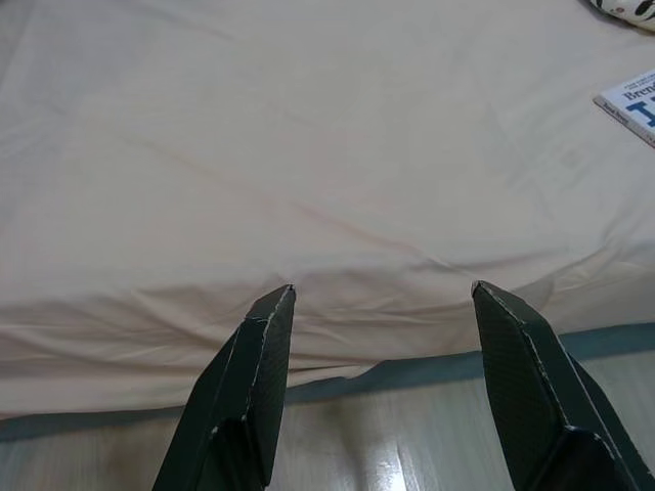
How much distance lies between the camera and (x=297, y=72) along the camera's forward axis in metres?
0.46

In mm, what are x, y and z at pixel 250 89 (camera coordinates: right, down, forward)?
(-90, -159, 430)

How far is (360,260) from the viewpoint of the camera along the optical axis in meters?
0.32

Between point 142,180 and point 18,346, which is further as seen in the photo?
point 142,180

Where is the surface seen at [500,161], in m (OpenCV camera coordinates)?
(0.162, -0.080, 0.407)

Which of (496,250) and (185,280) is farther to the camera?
(496,250)

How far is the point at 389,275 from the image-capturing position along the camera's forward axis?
1.079 ft

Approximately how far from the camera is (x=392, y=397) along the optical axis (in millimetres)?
729

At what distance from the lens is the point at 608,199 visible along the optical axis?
1.277 ft

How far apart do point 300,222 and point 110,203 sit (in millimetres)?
149

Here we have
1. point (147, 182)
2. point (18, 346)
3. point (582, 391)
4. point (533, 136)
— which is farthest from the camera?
point (533, 136)

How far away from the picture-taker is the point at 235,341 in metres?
0.08

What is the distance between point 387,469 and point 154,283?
54.7cm

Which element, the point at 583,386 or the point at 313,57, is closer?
the point at 583,386

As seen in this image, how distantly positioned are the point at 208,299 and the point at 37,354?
0.13 m

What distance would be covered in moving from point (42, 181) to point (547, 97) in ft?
1.71

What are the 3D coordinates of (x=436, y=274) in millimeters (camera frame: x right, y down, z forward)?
(82, 27, 338)

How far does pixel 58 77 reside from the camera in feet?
1.33

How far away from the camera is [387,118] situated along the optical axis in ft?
1.40

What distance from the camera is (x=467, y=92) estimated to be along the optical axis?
473 millimetres

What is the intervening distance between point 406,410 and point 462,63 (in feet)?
1.83

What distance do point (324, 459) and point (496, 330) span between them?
0.66 m

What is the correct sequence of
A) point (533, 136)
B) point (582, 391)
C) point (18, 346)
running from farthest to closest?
1. point (533, 136)
2. point (18, 346)
3. point (582, 391)
